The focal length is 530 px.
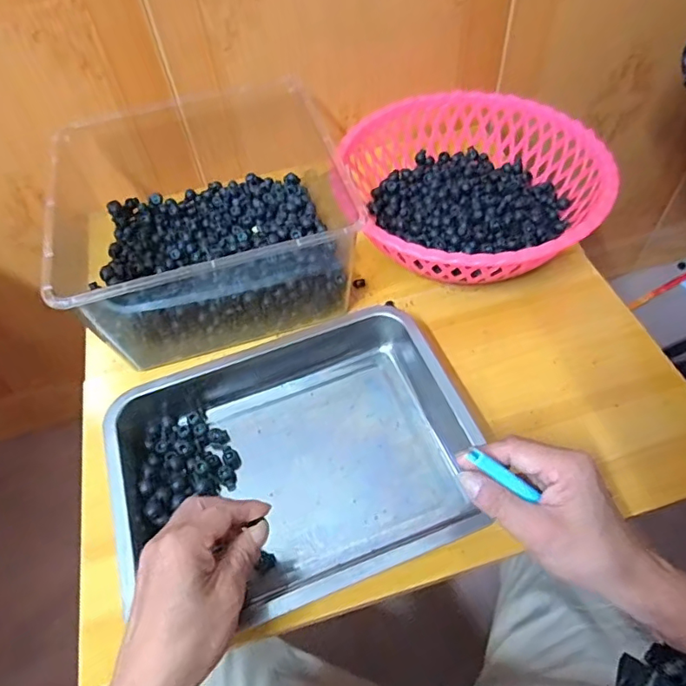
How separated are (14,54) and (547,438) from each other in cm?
69.9

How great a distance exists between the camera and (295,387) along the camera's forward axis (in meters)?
0.556

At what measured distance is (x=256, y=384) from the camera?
0.573m

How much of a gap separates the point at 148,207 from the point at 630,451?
2.061 feet

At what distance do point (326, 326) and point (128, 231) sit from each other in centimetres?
30.6

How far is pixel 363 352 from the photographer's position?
1.888 ft

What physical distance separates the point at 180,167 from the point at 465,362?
0.476 meters

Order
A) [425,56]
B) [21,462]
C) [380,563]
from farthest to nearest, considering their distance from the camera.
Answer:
[21,462] > [425,56] > [380,563]

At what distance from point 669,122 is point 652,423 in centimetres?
71.8

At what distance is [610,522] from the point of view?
1.110 ft

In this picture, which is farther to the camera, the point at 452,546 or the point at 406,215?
the point at 406,215

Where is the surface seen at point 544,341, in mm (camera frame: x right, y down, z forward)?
(213, -1, 563)

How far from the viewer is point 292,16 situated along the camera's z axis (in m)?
0.638

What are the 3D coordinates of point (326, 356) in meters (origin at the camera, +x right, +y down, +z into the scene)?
(-0.018, 0.015, 0.579)

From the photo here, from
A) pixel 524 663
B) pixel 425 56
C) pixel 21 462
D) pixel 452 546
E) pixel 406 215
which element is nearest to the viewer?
pixel 452 546

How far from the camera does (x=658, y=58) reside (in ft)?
2.859

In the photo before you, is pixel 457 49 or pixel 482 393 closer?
pixel 482 393

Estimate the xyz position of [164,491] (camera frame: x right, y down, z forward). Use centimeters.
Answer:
(-16.0, 13.3, 47.5)

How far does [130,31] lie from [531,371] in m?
0.579

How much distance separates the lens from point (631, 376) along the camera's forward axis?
531 mm

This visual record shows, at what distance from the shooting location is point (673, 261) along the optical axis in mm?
1264

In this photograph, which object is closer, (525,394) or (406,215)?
(525,394)

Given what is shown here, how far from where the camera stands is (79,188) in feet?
2.300
